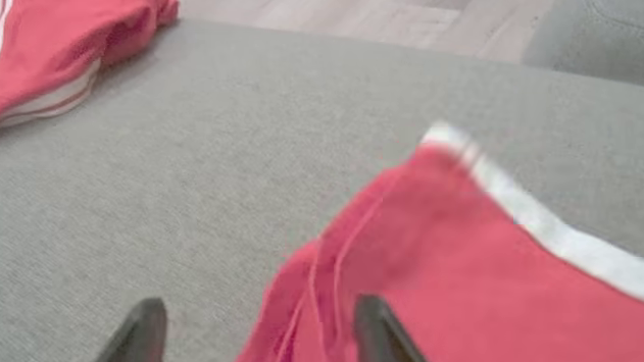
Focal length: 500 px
Operator: Please estimate how far the spot at pixel (121, 235) lies from the spot at pixel (323, 166). In mm, please.
Robot: 107
Operator: How far away does the spot at pixel (450, 75) sit from the point where this was shot (mm)?
Robot: 323
Operator: Estimate how far the spot at pixel (639, 195) lies from the spot at pixel (73, 112) in the physical scene. In mm, please.
Robot: 328
Operator: The spot at pixel (40, 83) vs the spot at pixel (121, 235): is the first one nearer the camera?
Robot: no
Operator: Estimate the camera's range to the spot at pixel (323, 166). In mm, please.
Robot: 259
Operator: I'd like to know the distance between the spot at pixel (40, 83) and the spot at pixel (323, 213). In mm, please.
Robot: 224
Operator: Looking at this photo, what's the depth of the spot at pixel (639, 195) (mm)?
Robot: 224
Operator: the depth at the spot at pixel (73, 112) (mm)?
Robot: 342
